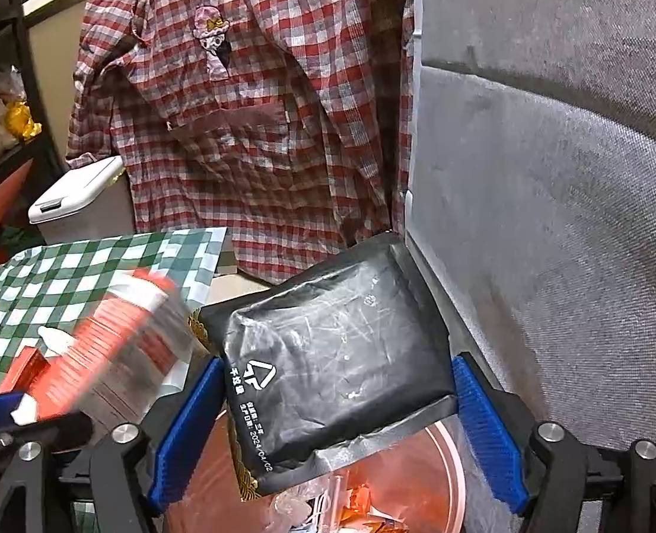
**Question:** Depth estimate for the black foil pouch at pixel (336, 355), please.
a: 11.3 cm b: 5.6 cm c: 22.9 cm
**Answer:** a

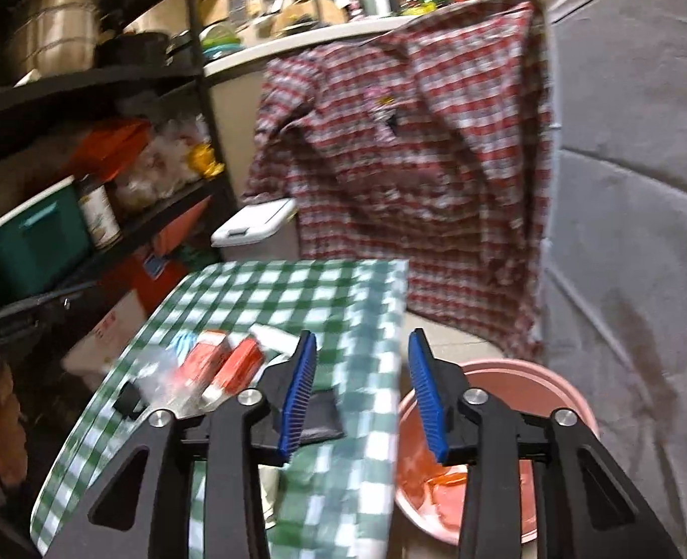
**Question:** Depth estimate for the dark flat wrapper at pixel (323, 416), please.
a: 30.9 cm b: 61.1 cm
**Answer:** a

